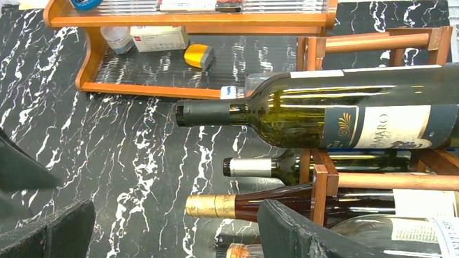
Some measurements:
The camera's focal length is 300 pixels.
(1) Sideways bump of the uppermost wine bottle @ (406, 107) with the gripper: trailing edge is left or right, camera view?
(A) right
(B) left
Solution: (B) left
(2) For 'the gripper does not have the uppermost wine bottle @ (406, 107) on its ___ side' to be inaccurate in the camera view, which word goes in the blank, left or right?
(A) right
(B) left
Solution: (A) right
